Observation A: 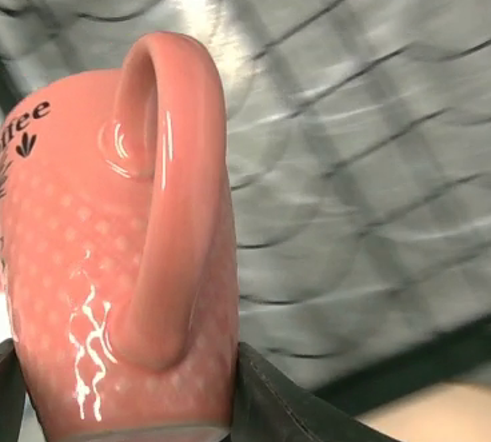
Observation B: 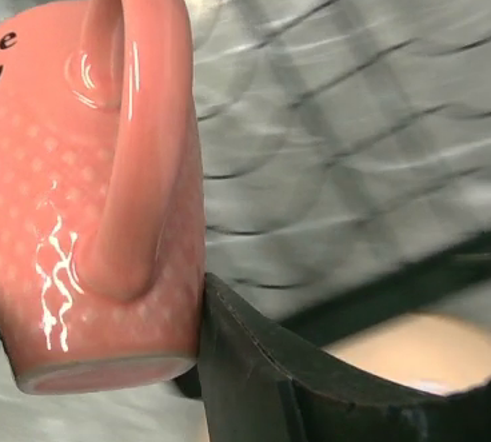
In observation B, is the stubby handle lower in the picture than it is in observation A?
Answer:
no
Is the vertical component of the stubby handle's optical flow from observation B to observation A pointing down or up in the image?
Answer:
down
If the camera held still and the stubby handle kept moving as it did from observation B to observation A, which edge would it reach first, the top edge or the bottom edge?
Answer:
the bottom edge
